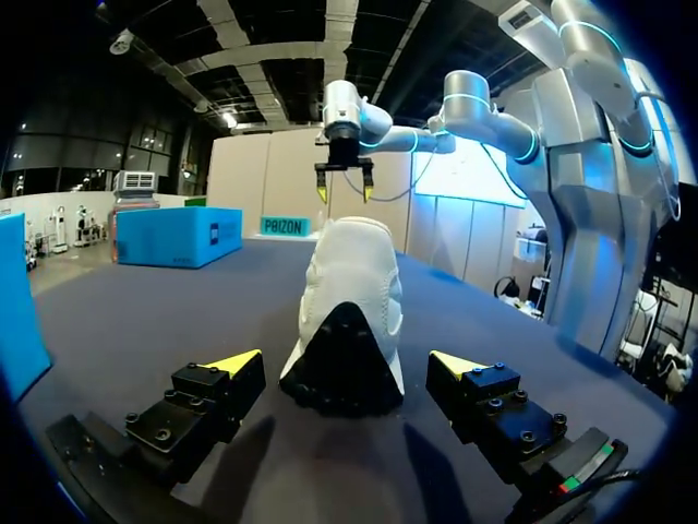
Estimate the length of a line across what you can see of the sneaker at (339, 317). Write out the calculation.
Actual span ≈ 6.4 cm
Edge pixels: (299, 317), (401, 317)
Span in the image = 401 - 299 = 102 px
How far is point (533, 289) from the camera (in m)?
1.899
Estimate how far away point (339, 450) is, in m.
0.102
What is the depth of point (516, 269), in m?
2.387
